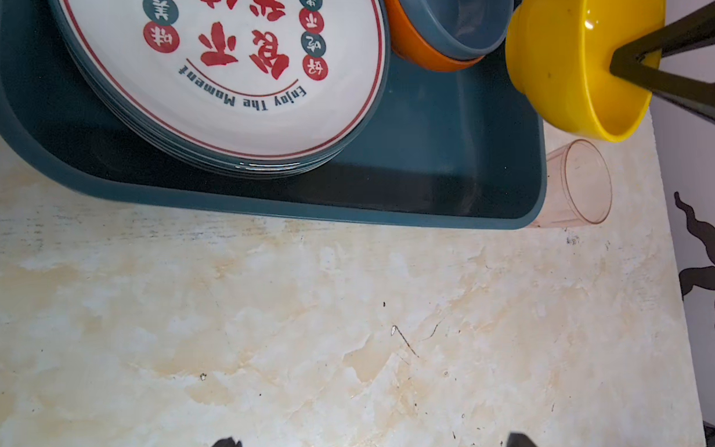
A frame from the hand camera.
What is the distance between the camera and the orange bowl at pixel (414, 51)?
around 12.1 inches
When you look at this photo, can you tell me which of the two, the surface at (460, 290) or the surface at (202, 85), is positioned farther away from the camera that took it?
the surface at (460, 290)
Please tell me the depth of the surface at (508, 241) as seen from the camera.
around 15.5 inches
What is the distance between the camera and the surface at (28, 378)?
around 7.8 inches
